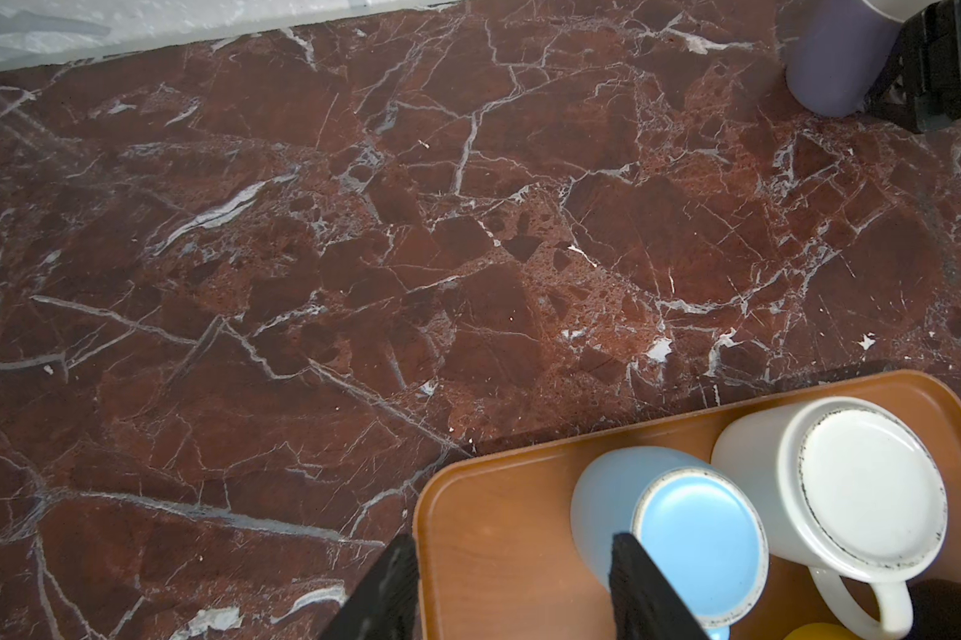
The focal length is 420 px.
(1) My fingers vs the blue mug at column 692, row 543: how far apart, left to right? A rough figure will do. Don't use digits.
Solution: Eight centimetres to the right
